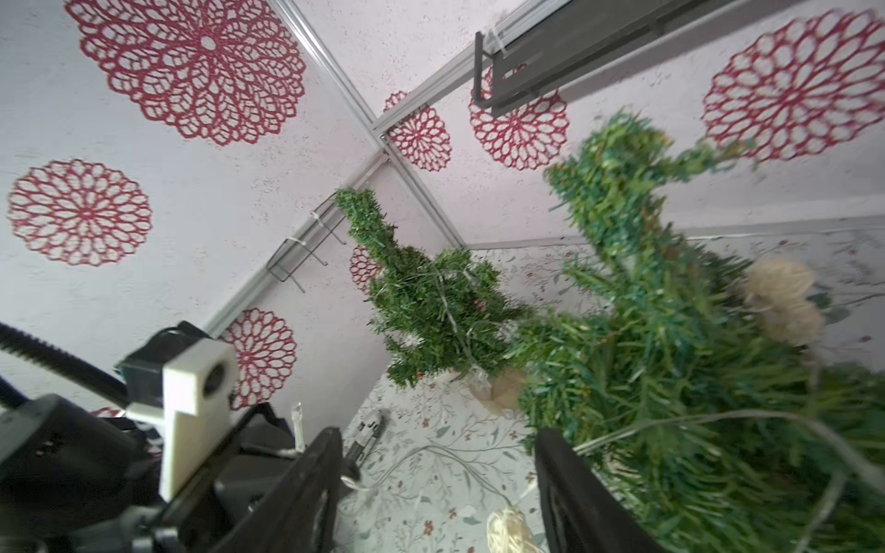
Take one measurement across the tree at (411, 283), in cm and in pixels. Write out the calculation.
True span ≈ 17.4 cm
Edge pixels: (369, 296), (486, 261)
Span in the image = √((486 − 369)² + (296 − 261)²) = 122 px
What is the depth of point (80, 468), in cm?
17.7
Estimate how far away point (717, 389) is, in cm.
14.9
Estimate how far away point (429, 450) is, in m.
0.571
